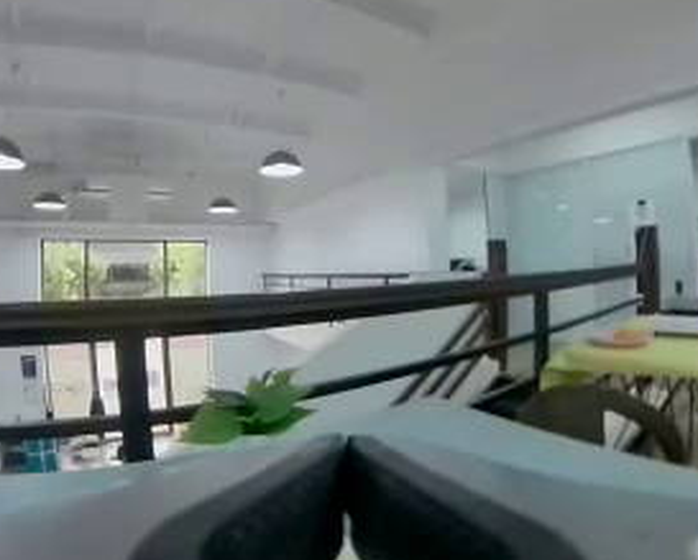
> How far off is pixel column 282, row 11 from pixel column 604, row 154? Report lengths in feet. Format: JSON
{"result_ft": 13.5}
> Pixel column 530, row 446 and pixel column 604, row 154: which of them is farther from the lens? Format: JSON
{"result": "pixel column 604, row 154"}
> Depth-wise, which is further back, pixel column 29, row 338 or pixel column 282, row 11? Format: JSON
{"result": "pixel column 282, row 11"}
